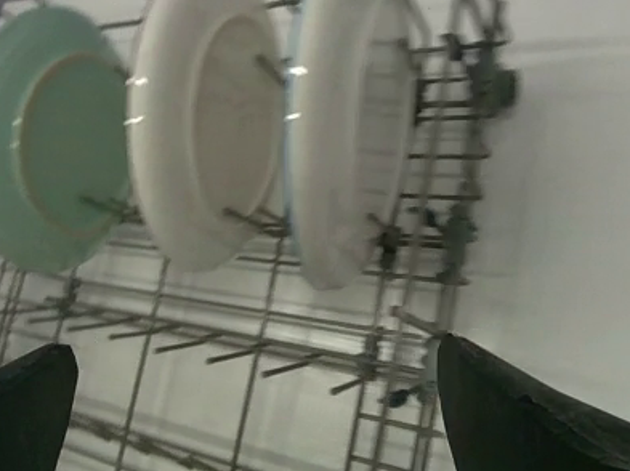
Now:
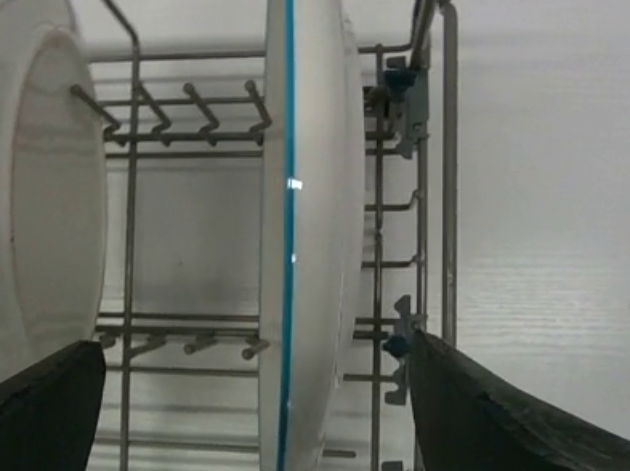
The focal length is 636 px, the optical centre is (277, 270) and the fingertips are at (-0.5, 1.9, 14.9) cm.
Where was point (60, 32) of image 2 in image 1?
[239, 21]
